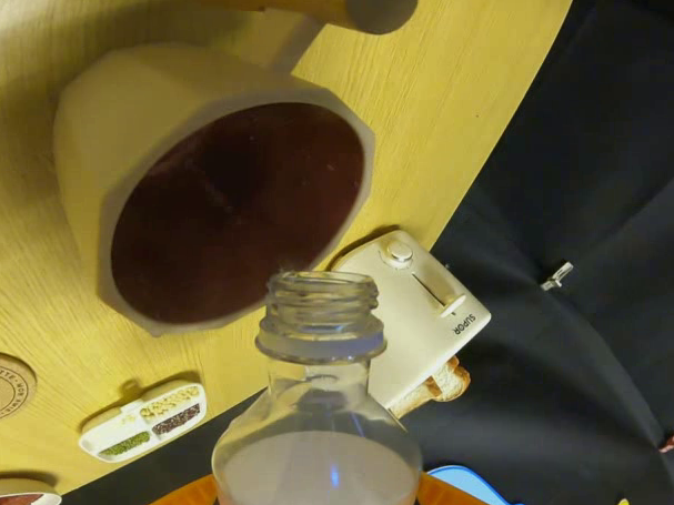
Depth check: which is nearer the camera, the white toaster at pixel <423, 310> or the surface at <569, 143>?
The white toaster at pixel <423, 310>.
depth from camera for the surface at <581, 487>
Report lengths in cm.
55 centimetres.
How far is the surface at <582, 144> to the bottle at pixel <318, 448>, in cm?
103 centimetres.
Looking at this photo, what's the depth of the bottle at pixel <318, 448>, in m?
0.08 metres.
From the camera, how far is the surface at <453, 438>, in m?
0.61 metres.
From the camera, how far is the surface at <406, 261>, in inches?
15 inches.
